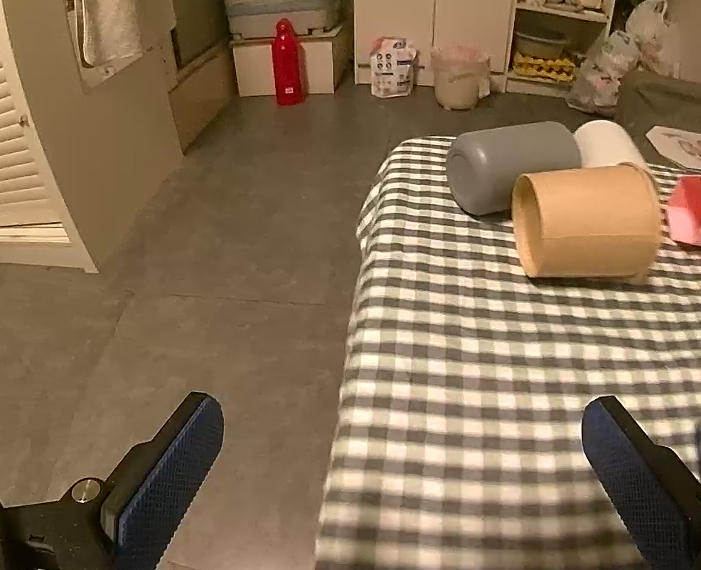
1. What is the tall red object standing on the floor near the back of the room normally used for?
Holding liquid, most likely.
2. Any idea how far the point at column 211, row 337 is from the grey cup seen at column 510, row 164 (centimetres)?
Somewhere around 77.0 cm.
3. Need depth of the red bottle seen at column 288, row 65 from the camera. Report lengths in centimetres.
Looks like 167.2 cm.
4. Tell me the distance between the camera and the grey cup seen at column 510, row 164. Report lengths in centimetres.
The grey cup seen at column 510, row 164 sits about 30.9 cm away.
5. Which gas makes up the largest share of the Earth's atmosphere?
Nitrogen.
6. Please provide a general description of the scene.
The photo shows an indoor room with a grey floor, viewed from between two dark gripper fingers with blue pads. On the right, a surface covered with checked cloth holds several cylindrical objects lying on their sides, including a grey one and a tan one. Cabinets, shelves, plastic bags and other household items are visible in the background.
7. From where this photo was taken, how far away is the point at column 159, row 405 (centimetres)?
Estimated at 80.1 cm.
